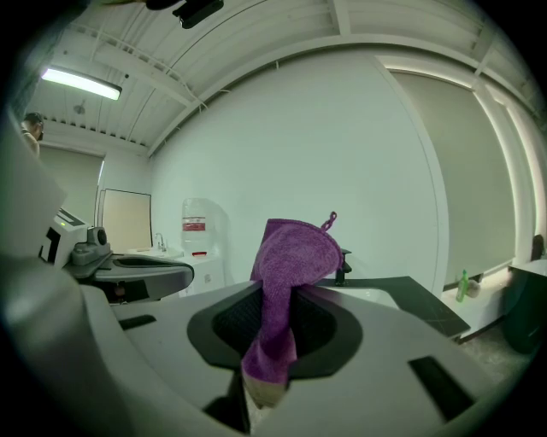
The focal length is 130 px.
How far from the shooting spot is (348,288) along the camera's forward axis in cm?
57.9

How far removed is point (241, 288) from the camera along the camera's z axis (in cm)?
8.6

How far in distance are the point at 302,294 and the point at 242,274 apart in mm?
1000

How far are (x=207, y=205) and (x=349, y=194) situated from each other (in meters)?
1.033

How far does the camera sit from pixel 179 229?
4.558ft

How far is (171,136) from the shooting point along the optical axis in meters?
1.780

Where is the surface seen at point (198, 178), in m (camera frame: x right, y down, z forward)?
(-0.820, -0.433, 1.244)

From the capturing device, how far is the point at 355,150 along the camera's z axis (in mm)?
658

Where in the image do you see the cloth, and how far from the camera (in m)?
(289, 271), 0.097 m

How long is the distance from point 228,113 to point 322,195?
4.395 ft

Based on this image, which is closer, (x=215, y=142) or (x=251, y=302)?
(x=251, y=302)

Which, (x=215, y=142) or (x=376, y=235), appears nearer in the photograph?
(x=376, y=235)

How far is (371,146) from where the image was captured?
61.6 cm

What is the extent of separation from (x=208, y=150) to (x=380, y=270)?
1779 mm

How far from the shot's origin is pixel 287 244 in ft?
0.352

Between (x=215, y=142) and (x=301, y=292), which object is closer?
(x=301, y=292)

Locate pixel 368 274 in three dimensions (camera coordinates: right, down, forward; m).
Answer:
(0.541, 0.320, 0.611)

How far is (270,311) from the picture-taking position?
0.298ft
